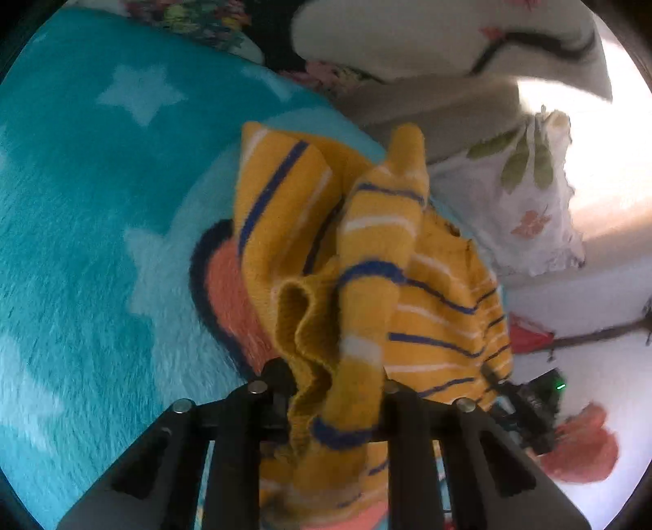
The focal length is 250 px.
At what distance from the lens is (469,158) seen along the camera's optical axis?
0.243 metres

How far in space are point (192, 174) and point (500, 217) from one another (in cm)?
39.0

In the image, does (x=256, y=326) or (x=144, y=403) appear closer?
(x=144, y=403)

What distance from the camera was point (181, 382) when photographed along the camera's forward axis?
0.086 m

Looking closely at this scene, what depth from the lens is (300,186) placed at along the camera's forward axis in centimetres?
11.1

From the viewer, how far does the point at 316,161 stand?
4.64 inches

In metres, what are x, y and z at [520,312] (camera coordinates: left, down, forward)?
(-0.795, 0.158, 0.791)

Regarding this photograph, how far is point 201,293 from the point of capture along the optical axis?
101mm

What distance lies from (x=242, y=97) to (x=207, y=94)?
0.026m

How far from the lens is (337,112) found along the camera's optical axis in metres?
0.196

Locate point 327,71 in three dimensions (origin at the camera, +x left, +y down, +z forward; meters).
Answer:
(-0.001, -0.149, 0.140)

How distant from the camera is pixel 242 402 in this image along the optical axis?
70mm

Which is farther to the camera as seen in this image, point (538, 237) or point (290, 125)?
point (538, 237)

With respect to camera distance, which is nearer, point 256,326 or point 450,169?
point 256,326

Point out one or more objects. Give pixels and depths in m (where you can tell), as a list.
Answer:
- pillow [525, 203]: 0.256 m
- teal blanket [102, 212]

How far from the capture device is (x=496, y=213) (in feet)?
0.995

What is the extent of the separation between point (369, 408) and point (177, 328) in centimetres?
8.0
